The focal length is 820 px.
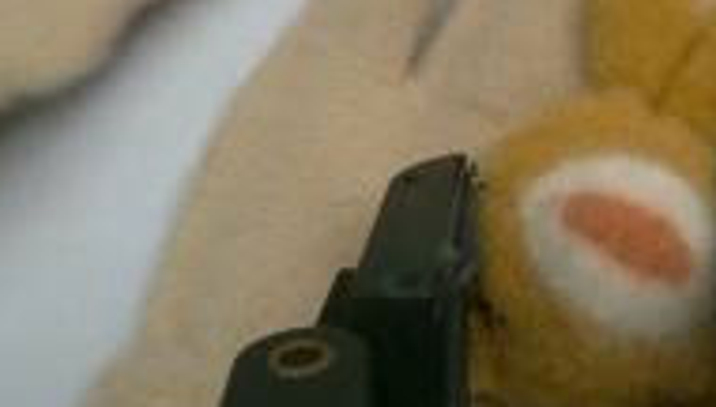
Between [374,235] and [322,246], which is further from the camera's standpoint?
[322,246]

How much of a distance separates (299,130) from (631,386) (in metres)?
0.057

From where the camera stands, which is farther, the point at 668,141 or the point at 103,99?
the point at 103,99

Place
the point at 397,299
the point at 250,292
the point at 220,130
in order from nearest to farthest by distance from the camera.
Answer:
the point at 397,299 < the point at 250,292 < the point at 220,130

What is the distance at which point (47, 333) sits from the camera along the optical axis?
0.133 meters

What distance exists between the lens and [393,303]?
2.90 inches

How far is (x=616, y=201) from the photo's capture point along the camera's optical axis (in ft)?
0.283

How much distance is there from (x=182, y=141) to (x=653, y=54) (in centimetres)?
7.7

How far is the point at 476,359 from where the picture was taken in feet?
0.304

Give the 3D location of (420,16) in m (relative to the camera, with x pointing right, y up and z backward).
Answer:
(0.010, 0.030, -0.131)

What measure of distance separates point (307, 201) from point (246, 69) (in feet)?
0.134

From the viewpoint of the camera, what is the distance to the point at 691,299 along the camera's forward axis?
8.3cm

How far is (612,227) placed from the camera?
0.085m

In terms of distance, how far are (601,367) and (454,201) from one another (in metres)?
0.024

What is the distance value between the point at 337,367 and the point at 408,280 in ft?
0.035

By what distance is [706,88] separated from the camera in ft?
0.339

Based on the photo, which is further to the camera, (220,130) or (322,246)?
(220,130)

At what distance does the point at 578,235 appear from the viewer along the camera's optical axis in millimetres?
86

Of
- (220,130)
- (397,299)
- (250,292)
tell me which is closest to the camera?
(397,299)

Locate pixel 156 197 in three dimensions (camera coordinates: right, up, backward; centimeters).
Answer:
(-3.0, 0.1, -13.6)

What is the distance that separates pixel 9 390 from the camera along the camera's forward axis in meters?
0.131

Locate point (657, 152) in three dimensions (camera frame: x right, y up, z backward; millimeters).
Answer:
(34, 6, -90)
